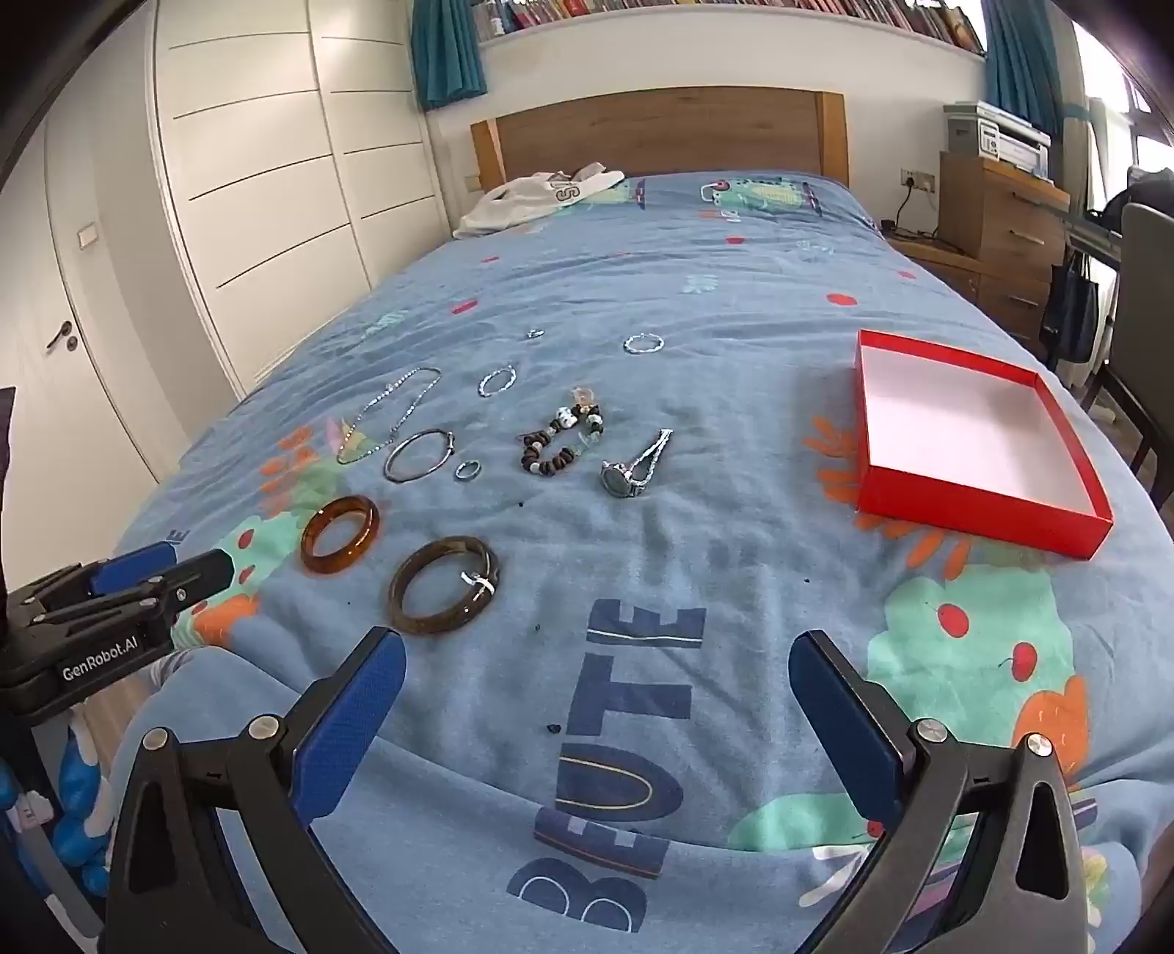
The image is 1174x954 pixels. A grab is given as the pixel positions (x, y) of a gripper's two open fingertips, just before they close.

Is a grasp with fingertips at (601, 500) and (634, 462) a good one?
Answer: Yes

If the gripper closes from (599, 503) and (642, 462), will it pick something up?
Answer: Yes

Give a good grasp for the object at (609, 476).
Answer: [[603, 495], [632, 467]]

